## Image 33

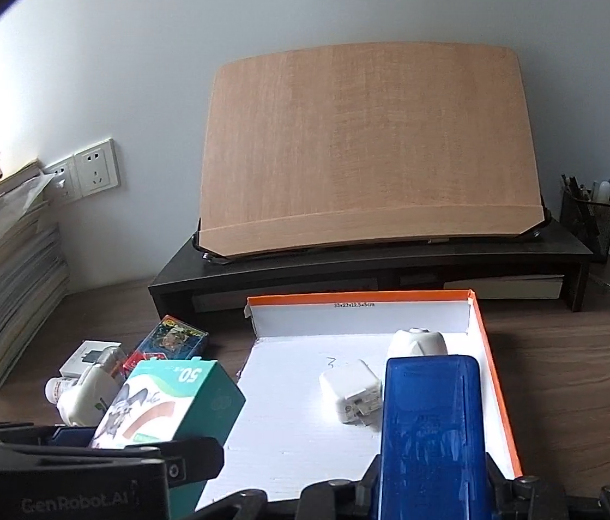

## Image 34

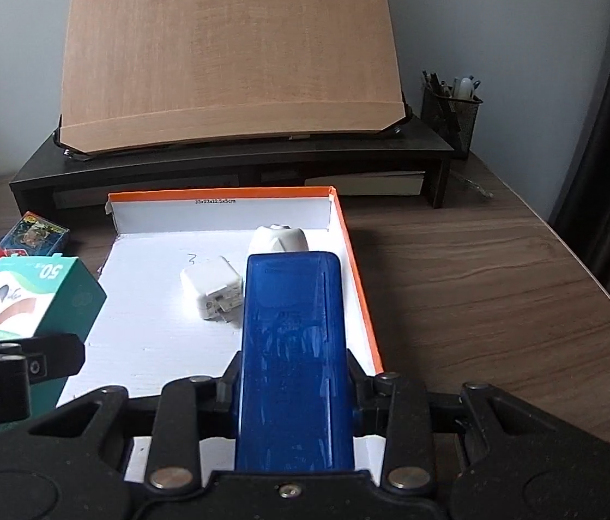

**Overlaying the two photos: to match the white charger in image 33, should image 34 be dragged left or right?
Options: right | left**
right

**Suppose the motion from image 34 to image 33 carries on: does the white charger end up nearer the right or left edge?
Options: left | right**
right

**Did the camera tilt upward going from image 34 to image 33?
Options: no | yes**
yes

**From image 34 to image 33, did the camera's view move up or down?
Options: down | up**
up

